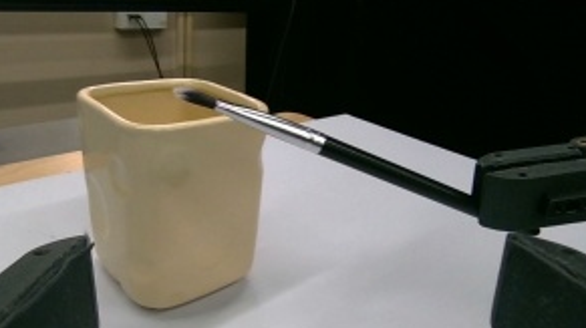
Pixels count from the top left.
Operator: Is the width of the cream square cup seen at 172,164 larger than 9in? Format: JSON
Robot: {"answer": false}
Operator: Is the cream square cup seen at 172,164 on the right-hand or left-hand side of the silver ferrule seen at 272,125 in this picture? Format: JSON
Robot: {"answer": "left"}
